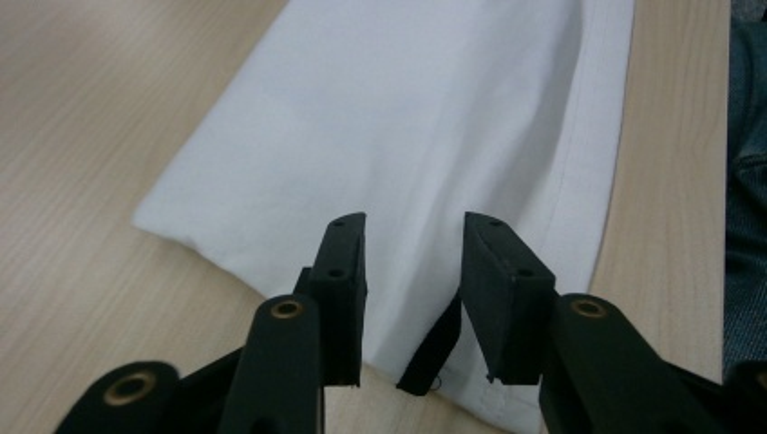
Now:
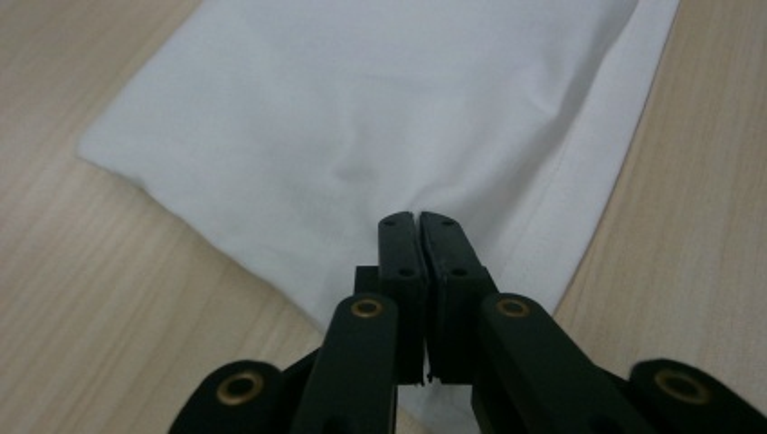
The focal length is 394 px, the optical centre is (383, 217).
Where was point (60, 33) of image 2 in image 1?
[21, 120]
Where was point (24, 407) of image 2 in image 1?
out of view
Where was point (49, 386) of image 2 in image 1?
out of view
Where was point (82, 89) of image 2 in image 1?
[31, 159]
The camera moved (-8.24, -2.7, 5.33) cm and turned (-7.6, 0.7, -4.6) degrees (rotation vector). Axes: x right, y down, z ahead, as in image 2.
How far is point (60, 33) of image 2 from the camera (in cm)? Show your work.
Same point in image 1: (21, 120)
Lens distortion: small
Without the rotation = (21, 120) rotated by (7.6, -0.7, 4.6) degrees = (6, 30)
Disparity in x = 6 - 60 = -54 px
Pixels from centre = 6 - 383 = -377 px
Depth = (focal length * move right - pixels from centre * move ahead) / disparity = (394 * (-8.24) - (-377) * 5.33) / (-54) = (-3246.56 - (-2009.41)) / (-54) = -1237.15 / (-54) = 22.9 cm
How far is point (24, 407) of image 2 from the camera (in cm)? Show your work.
Same point in image 1: out of view, so can't triangulate
Depth ≈ 13.4 cm
